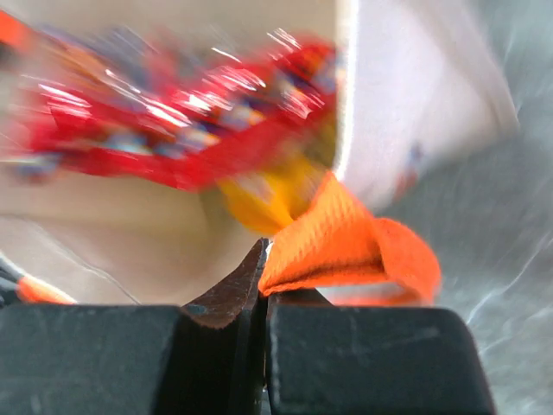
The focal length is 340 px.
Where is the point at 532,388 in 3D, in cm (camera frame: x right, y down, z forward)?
(20.1, 14.7, 27.1)

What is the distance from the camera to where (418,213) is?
1.048 feet

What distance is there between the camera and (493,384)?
28.2cm

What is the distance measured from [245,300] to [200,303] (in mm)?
11

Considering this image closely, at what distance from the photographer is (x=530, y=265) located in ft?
0.918

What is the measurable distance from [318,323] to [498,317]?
32.1 cm

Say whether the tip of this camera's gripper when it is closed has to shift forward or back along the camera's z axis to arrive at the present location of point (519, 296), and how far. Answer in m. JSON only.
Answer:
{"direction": "forward", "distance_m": 0.131}

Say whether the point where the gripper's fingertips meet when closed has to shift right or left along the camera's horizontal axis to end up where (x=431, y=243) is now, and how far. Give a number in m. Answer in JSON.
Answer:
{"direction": "right", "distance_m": 0.143}

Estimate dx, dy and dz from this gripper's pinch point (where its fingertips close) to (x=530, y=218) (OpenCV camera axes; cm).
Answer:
(21.4, -0.8, 13.3)

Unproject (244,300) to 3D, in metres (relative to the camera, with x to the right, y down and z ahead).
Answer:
(-0.009, 0.023, 0.082)

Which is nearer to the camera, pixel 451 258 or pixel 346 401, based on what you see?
pixel 346 401

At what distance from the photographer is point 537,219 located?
281mm

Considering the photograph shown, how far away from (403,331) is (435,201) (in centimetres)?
31.1

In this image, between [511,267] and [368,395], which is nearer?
[368,395]

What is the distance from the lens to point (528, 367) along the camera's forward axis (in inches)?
10.78

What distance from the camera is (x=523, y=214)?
0.936 ft

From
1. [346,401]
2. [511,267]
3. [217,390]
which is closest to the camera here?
[346,401]

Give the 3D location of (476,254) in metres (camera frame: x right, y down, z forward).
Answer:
(0.170, 0.043, 0.296)

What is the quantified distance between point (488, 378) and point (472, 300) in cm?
6.4

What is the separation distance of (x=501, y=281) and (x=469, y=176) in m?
0.094

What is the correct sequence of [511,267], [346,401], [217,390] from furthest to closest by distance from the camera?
[511,267], [217,390], [346,401]

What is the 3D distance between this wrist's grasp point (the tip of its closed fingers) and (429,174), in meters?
0.227

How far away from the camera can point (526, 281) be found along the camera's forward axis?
28.0 centimetres

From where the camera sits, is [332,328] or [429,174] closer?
[332,328]

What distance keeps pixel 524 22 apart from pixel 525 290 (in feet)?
0.770

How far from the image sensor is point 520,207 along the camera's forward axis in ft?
0.940

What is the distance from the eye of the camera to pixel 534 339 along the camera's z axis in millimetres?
274
